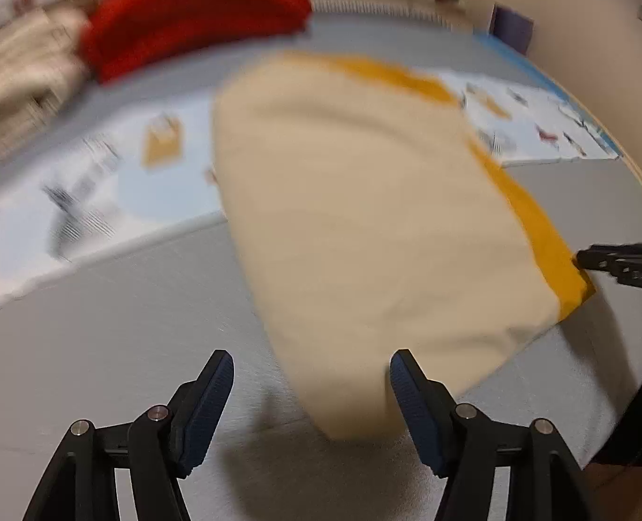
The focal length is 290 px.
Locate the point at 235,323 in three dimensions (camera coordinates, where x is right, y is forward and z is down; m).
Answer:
(-0.067, 0.214, 0.049)

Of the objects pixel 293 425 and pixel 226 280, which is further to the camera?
pixel 226 280

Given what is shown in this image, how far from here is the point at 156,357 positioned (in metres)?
0.20

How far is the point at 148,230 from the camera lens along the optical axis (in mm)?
255

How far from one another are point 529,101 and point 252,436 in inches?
36.37

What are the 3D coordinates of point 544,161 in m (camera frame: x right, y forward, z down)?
(0.414, 0.394, -0.190)

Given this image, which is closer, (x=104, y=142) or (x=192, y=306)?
(x=192, y=306)

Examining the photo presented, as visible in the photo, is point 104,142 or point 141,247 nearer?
point 141,247

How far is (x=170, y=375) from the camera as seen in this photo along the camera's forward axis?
18.9 centimetres

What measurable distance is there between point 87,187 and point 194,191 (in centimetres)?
19.3

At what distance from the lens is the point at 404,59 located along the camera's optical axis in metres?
0.56

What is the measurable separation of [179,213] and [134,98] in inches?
16.79

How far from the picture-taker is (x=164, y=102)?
1.392 ft

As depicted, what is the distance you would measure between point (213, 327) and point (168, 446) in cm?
15.9

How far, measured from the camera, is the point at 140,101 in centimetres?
43.6

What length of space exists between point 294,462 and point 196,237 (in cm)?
21.0

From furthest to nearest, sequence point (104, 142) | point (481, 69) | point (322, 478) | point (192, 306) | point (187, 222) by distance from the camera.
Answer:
point (481, 69) > point (104, 142) > point (187, 222) > point (192, 306) > point (322, 478)

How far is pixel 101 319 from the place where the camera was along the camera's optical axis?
0.21 m

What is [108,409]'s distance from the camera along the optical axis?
6.72 inches

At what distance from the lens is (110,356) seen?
0.19 metres

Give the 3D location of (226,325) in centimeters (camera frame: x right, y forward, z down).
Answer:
(-7.4, 21.3, 5.0)

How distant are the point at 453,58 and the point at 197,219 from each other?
2.724ft

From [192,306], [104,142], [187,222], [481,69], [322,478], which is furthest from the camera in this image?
[481,69]
